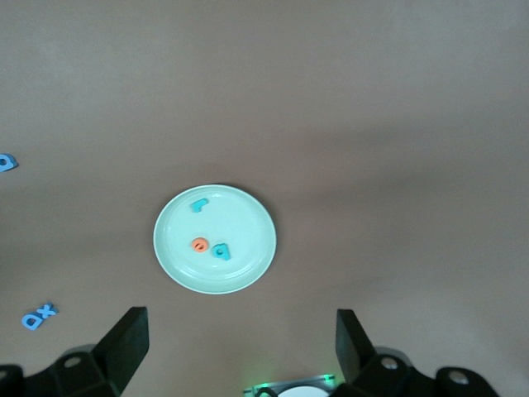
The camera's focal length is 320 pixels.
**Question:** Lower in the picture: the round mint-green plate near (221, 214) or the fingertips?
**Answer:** the fingertips

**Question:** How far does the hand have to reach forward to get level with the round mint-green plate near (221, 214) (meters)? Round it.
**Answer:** approximately 0.37 meters

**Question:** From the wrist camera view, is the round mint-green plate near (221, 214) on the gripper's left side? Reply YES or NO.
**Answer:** YES

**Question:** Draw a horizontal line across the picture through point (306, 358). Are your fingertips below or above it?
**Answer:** above

